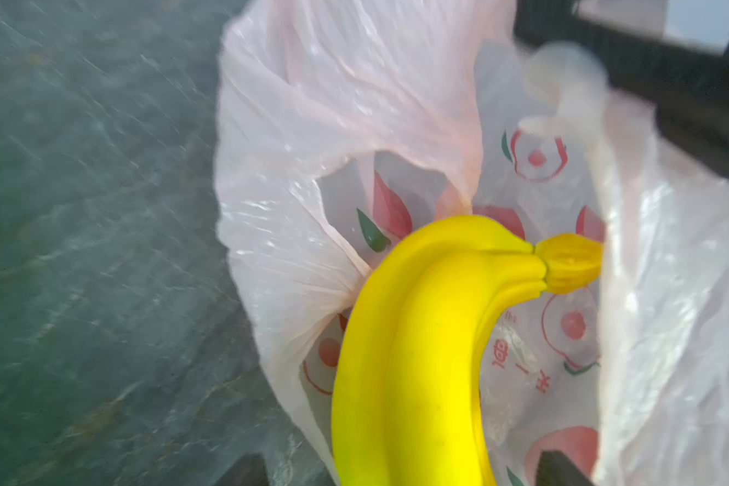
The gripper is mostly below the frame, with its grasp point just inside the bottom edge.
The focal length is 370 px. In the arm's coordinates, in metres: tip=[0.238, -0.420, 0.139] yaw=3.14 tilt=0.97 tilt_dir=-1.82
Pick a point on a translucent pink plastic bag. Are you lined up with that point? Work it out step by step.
Translucent pink plastic bag: pixel (363, 55)
Going straight down, the gripper lands at: (319, 466)
Gap right in the picture ~ -0.019 m, after correcting for the viewing angle (in raw pixels, the point is right of the landing spot)
Gap up in the picture ~ 0.110 m
Picture right, in the arm's axes = (cos(yaw), sin(yaw)) = (cos(3.14), sin(3.14)) = (-1.000, 0.002)
Picture up, in the arm's axes = (-sin(yaw), cos(yaw)) = (-0.002, -1.000)
Move = gap right * picture right + gap up * picture up = -0.019 * (-1.000, 0.002) + 0.110 * (-0.002, -1.000) = (0.019, -0.110) m
Target = tip + move = (0.238, -0.420) + (0.019, -0.110) = (0.257, -0.530) m
Distance to move = sqrt(0.019**2 + (-0.110)**2) = 0.112 m
Lined up (within 0.02 m)? 0.112 >= 0.02, so no
